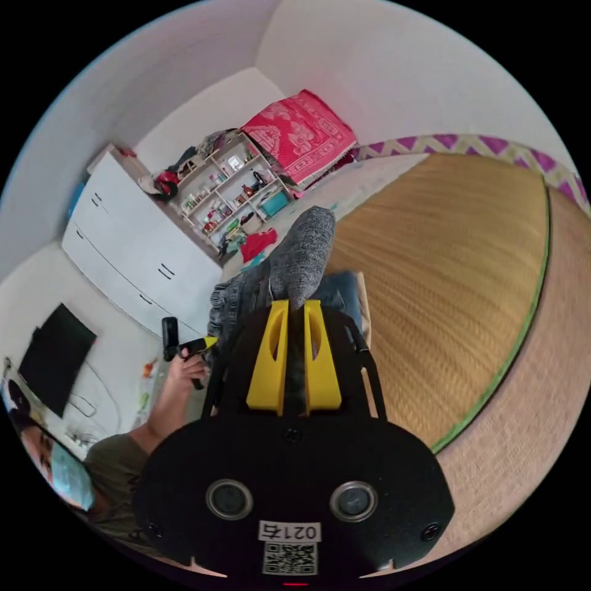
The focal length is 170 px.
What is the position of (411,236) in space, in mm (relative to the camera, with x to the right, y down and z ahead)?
(365, -211, 484)

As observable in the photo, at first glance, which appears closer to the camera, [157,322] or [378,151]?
[378,151]

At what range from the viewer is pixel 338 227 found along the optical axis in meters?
0.79

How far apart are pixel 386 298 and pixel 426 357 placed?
0.595 ft

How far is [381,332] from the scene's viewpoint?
373mm

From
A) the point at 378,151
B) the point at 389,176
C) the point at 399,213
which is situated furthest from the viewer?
the point at 378,151

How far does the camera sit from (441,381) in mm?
239

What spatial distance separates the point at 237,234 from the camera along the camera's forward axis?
5.958 ft

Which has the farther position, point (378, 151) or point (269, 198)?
point (269, 198)

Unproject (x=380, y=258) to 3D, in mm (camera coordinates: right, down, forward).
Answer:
(254, -134, 513)

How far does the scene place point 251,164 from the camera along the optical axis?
1.55m

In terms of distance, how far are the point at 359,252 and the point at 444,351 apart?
42.6 centimetres

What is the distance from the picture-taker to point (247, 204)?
5.924 feet

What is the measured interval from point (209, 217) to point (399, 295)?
2.10 meters

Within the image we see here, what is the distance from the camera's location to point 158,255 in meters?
1.30

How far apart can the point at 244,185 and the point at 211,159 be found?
1.590 feet

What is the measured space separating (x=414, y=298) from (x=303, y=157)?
170.8 centimetres

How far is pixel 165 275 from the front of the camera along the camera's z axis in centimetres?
141.2

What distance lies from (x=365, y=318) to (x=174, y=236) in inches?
65.92

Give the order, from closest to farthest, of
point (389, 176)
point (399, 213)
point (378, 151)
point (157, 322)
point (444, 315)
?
point (444, 315), point (399, 213), point (389, 176), point (378, 151), point (157, 322)

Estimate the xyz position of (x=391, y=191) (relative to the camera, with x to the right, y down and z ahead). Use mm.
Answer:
(467, -553, 717)

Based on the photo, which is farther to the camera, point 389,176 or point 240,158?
point 240,158

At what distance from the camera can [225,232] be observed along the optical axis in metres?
1.89
